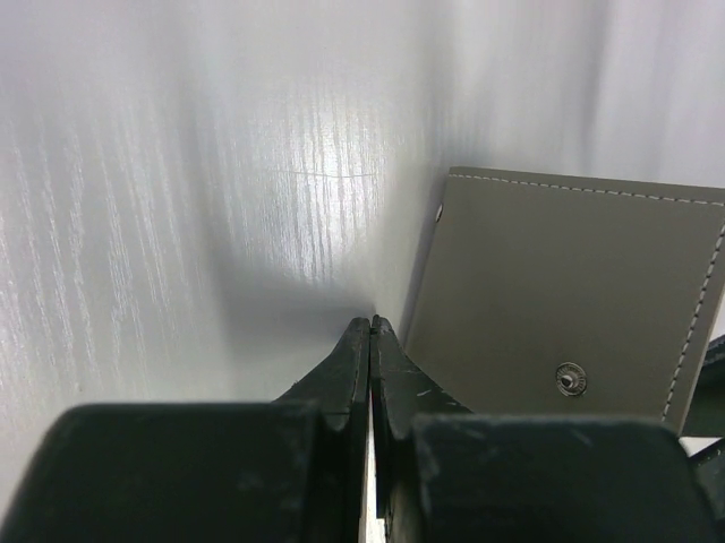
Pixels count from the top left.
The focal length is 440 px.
distance camera to the surface at column 423, row 360 - 0.152 meters.
distance camera to the surface at column 248, row 167 - 0.122 meters.
distance camera to the surface at column 693, row 203 - 0.096 meters.
distance camera to the surface at column 224, row 198 - 0.121 meters.
